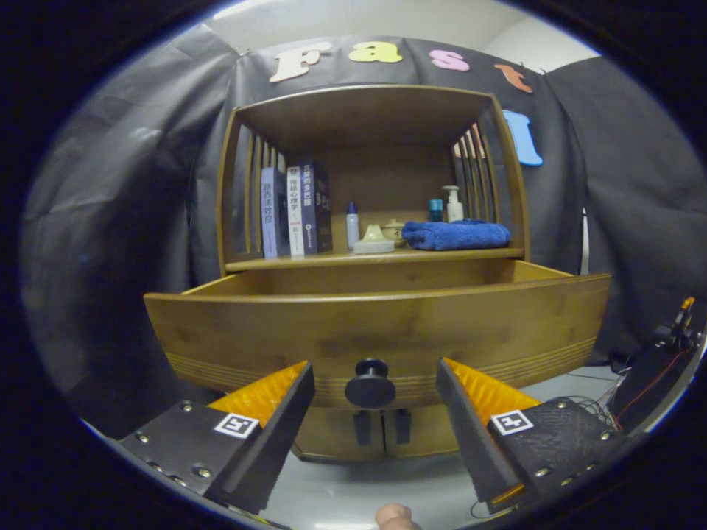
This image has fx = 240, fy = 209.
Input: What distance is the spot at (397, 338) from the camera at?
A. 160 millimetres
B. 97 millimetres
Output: A. 160 millimetres
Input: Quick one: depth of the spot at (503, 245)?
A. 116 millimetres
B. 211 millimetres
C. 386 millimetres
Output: C. 386 millimetres
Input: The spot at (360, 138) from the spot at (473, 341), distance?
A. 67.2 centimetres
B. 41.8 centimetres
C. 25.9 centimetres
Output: A. 67.2 centimetres
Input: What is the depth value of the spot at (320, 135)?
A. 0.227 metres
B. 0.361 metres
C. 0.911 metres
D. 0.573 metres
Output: D. 0.573 metres
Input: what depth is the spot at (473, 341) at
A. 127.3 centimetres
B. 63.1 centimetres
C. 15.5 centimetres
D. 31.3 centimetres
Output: C. 15.5 centimetres
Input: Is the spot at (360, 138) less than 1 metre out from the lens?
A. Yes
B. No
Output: A. Yes
